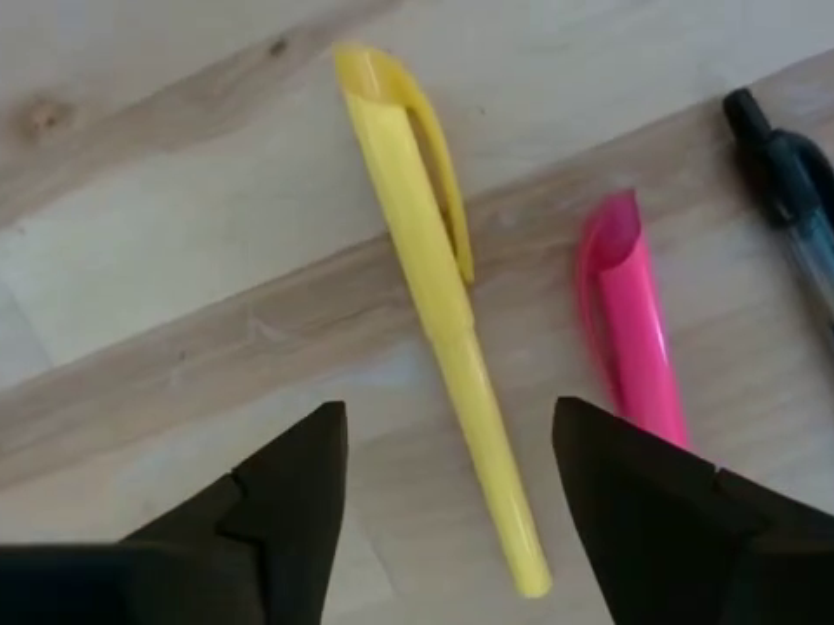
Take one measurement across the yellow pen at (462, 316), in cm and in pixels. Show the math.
Physical size ≈ 12.7 cm
Opposite edges: (369, 47), (536, 531)
Size in the image = sqrt((536 - 369)^2 + (531 - 47)^2) = 512 px
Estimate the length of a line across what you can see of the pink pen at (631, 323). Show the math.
Physical size ≈ 1.6 cm
Opposite edges: (586, 333), (659, 318)
Size in the image = sqrt((659 - 586)^2 + (333 - 318)^2) = 75 px
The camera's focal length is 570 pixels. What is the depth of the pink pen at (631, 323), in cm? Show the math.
Depth = focal length * physical size / size in the image = 570 * 1.6 / 75 = 12.2 cm
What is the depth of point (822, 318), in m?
0.13
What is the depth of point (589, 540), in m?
0.09
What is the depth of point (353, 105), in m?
0.12
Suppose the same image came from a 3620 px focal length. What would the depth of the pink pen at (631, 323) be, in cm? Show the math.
Depth = focal length * physical size / size in the image = 3620 * 1.6 / 75 = 77.2 cm
